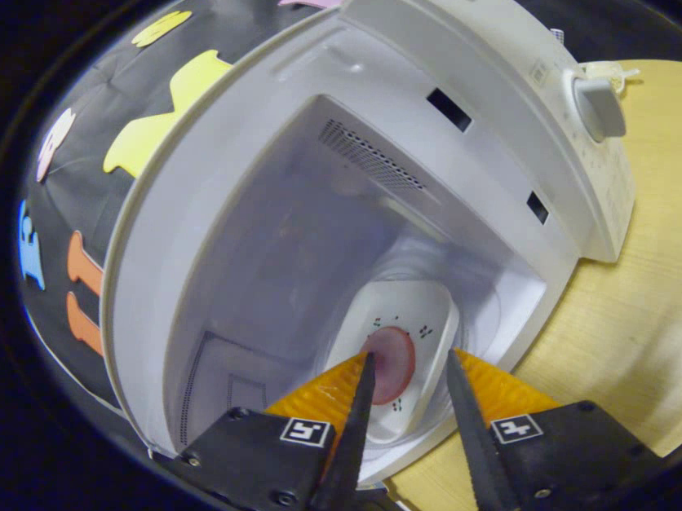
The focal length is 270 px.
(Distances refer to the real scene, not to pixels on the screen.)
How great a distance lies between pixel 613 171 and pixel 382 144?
133 mm

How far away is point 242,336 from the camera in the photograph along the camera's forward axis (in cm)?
30.3

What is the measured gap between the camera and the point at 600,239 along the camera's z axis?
0.10m

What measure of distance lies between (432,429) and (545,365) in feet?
0.31

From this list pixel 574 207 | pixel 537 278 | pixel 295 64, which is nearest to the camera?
pixel 295 64

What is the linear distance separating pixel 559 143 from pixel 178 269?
0.506ft

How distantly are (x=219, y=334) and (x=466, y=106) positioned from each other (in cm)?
34.0

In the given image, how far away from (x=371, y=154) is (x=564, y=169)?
0.09 meters

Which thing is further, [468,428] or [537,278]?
[537,278]

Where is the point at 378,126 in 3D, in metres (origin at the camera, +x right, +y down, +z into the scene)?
(0.011, -0.051, 0.081)

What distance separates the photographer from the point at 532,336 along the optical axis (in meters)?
0.14

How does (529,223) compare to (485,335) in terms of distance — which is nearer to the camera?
(529,223)

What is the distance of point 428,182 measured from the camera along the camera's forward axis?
0.10 metres

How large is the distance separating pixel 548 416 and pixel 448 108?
0.13m

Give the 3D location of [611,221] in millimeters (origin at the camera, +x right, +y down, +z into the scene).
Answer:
(148, -22, 87)

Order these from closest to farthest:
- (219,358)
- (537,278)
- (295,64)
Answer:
(295,64) → (537,278) → (219,358)

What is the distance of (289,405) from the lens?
86 mm

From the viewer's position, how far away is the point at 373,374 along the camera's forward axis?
122 mm

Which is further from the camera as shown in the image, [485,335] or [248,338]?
[248,338]

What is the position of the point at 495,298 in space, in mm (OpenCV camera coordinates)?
(106, 35, 159)

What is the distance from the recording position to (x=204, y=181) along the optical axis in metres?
0.07

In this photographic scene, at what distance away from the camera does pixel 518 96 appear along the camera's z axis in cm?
6.3

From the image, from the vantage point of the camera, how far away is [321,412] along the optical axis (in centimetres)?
8.1
